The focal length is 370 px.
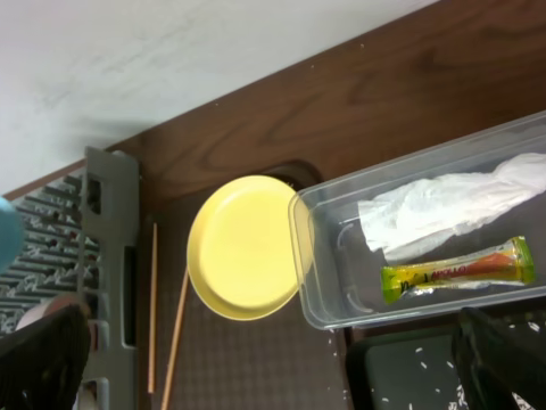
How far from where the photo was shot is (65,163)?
0.722 metres

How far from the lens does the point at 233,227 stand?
51.2 centimetres

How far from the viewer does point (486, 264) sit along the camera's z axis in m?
0.346

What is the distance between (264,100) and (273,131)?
0.057 m

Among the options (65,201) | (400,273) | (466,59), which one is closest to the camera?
(400,273)

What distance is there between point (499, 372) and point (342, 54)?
1.643 feet

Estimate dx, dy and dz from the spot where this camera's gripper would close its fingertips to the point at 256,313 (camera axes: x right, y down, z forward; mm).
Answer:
(-19, 100, 363)

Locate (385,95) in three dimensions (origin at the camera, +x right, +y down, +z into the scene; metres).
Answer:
(0.141, -0.139, 0.467)

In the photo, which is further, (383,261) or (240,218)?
(240,218)

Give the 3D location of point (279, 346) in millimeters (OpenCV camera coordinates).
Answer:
(7, 168, 437)

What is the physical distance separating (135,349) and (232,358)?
16.0 centimetres

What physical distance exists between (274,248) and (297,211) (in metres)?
0.118

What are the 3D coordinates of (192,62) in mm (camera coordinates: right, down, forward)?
(-113, -202, 517)

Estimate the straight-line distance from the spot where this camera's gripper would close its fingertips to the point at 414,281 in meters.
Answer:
0.320

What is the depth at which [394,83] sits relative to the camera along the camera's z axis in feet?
1.529

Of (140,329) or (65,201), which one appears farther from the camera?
(65,201)

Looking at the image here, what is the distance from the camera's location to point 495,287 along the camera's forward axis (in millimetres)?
351

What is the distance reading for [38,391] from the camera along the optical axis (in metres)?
0.079

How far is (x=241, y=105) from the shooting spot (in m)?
0.570

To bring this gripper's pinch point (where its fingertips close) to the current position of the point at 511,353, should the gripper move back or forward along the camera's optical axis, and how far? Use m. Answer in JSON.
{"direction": "back", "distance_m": 0.020}

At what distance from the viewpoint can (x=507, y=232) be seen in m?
0.363

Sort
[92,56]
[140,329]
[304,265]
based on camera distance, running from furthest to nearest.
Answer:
[140,329]
[92,56]
[304,265]

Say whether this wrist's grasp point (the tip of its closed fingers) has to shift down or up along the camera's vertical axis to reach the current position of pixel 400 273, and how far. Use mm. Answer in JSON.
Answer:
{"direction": "down", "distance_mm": 36}

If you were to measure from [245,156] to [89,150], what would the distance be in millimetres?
241

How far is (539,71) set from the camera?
1.295 feet

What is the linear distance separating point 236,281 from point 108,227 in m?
0.218

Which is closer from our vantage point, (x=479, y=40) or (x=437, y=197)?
(x=437, y=197)
